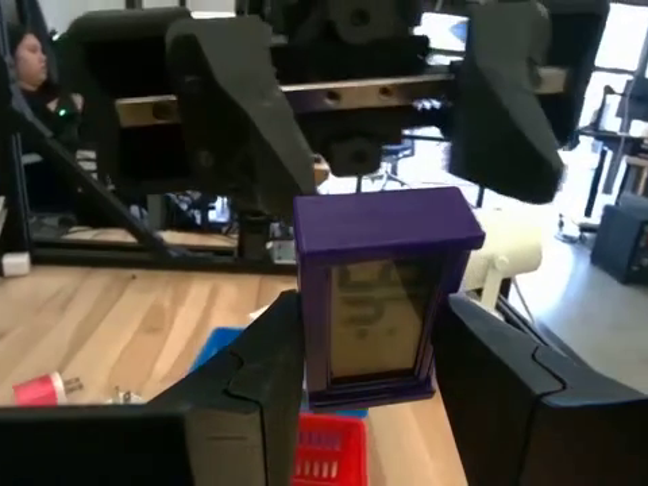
| the spot at (393, 316) range from camera (millimetres) | 103 |
| depth of the spot at (103, 320) (millimetres) | 552 |
| farther from viewpoint the spot at (196, 236) vs the spot at (498, 108) | spot at (196, 236) |
| the spot at (463, 242) to the spot at (609, 112) dist (millimetres) | 4050 |
| depth of the spot at (29, 250) (millimetres) | 679 |
| distance camera to the spot at (463, 242) (millimetres) | 85 |
| estimated depth of the spot at (609, 112) (millimetres) | 3339 |
